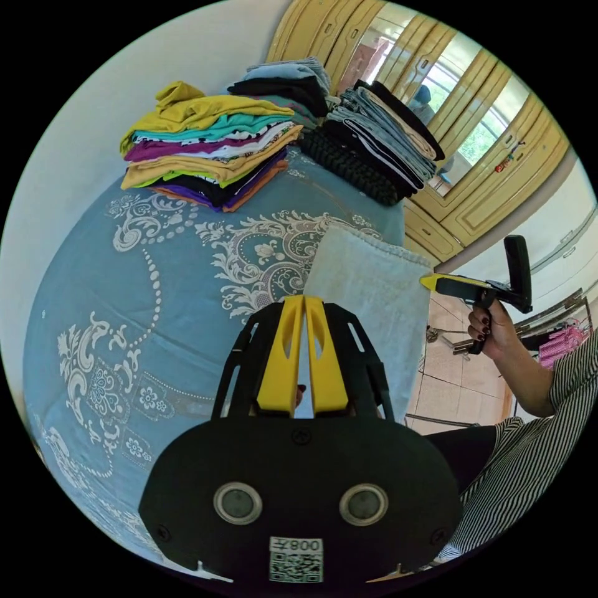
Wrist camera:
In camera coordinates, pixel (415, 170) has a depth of 46 cm.
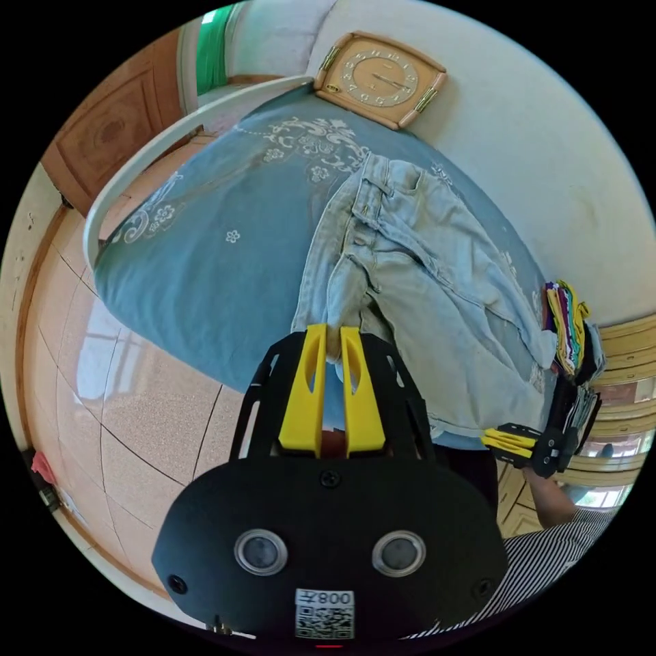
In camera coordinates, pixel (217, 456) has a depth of 81 cm.
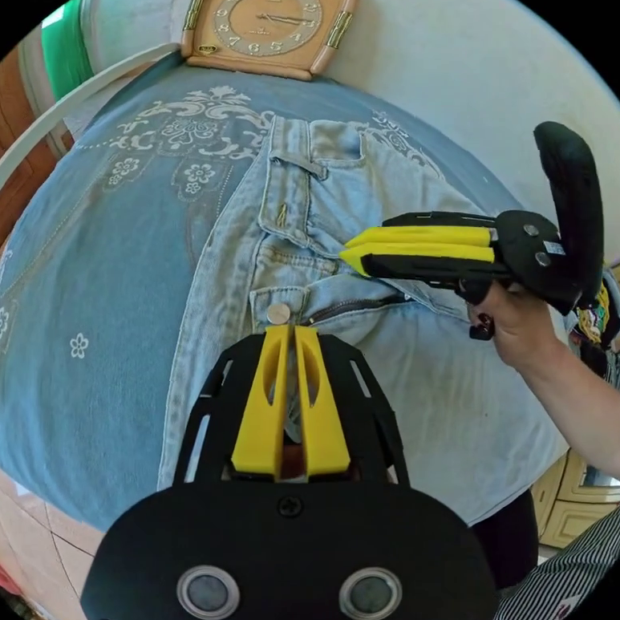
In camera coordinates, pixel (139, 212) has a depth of 23 cm.
